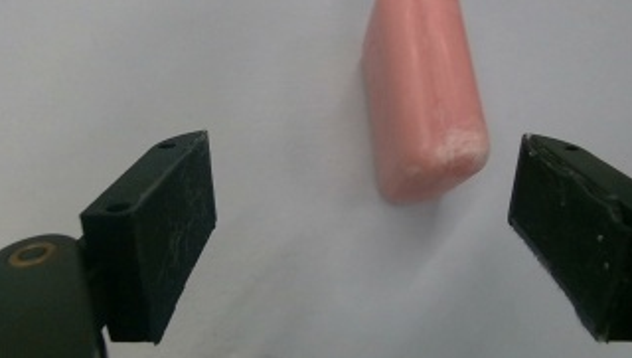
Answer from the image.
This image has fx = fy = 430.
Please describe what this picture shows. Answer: The picture shows an elongated, smooth-edged object resting on a plain surface between the two open jaws of a gripper.
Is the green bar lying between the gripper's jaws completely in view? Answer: The bar is pink rather than green, and its far end is cut off by the top edge of the picture.
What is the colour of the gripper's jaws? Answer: Black
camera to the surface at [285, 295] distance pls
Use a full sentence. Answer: The picture puts the surface at [285, 295] at a depth of 6.7 inches.
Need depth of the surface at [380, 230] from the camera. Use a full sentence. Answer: From the look of it, the surface at [380, 230] is 7.0 inches from the camera.
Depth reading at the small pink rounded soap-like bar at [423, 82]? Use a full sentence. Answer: The camera is separated from the small pink rounded soap-like bar at [423, 82] by 5.4 inches.
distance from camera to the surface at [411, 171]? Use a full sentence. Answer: Relative to the camera, the surface at [411, 171] sits at a depth of 5.4 inches.
